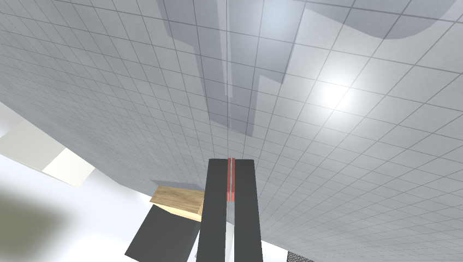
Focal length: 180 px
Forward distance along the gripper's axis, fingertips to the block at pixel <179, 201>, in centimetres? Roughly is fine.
6 cm
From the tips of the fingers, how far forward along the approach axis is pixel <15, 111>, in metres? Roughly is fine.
0.15 m
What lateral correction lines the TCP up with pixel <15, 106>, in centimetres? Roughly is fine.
left: 33 cm
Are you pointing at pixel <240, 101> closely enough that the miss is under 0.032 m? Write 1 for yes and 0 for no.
0
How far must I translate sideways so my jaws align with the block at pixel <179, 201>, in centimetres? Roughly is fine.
left: 9 cm
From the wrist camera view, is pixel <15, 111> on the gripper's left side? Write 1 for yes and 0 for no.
1
